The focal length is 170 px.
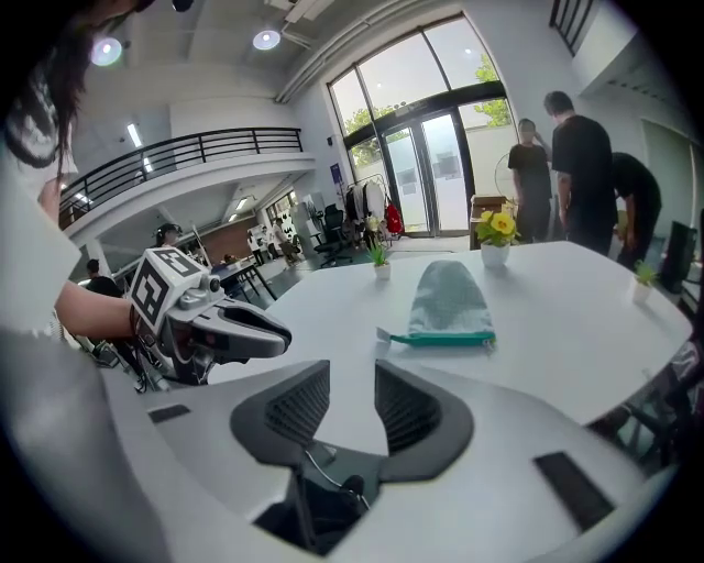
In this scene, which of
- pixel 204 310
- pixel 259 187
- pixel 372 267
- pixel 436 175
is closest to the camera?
pixel 204 310

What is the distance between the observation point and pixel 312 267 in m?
3.667

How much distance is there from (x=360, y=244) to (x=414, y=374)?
156.36 inches

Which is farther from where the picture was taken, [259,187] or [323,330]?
[259,187]

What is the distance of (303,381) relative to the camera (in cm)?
7.6

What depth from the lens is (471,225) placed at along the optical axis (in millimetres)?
2037

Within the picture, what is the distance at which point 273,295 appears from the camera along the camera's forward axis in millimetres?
1875

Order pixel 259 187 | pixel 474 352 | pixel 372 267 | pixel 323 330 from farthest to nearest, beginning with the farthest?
pixel 259 187 > pixel 372 267 > pixel 323 330 > pixel 474 352

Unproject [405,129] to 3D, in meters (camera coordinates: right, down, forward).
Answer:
(1.054, -2.928, 2.506)

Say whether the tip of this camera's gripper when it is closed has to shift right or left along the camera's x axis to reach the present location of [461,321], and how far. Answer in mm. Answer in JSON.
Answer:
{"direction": "right", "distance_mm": 193}

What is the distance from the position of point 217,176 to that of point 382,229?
3.708 metres

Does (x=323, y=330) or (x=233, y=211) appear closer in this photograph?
(x=323, y=330)

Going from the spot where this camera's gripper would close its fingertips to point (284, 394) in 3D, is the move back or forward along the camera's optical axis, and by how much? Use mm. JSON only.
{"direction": "back", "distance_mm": 45}

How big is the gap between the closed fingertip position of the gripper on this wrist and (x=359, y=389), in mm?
150

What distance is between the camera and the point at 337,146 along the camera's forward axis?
323.5 cm

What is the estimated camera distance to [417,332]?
0.840 ft

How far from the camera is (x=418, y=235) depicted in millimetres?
3444

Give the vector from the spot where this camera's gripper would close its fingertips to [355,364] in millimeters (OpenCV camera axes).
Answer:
(14, 89, 148)

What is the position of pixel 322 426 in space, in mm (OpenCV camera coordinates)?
(-37, 192, 171)

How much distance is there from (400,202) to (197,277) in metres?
3.854

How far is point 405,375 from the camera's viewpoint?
7.7cm

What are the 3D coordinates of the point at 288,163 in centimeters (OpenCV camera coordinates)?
(-156.3, -286.9, 349.2)

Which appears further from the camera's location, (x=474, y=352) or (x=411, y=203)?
(x=411, y=203)

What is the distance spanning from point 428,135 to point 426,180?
880 mm

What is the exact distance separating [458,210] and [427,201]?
2.058ft

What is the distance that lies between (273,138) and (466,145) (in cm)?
430.8

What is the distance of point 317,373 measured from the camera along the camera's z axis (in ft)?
0.297
